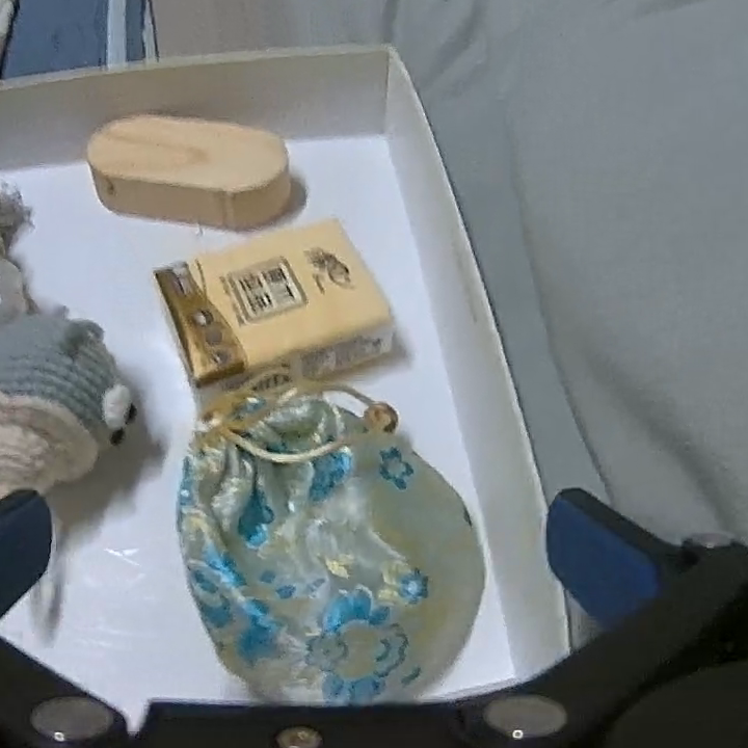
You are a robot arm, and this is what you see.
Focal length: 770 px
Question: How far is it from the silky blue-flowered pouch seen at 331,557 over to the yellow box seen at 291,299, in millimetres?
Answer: roughly 97 mm

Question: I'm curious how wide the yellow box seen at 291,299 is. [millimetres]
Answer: roughly 73 mm

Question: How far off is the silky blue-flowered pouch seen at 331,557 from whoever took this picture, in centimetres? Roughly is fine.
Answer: roughly 21 cm

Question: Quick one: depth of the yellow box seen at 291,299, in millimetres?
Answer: roughly 273 mm

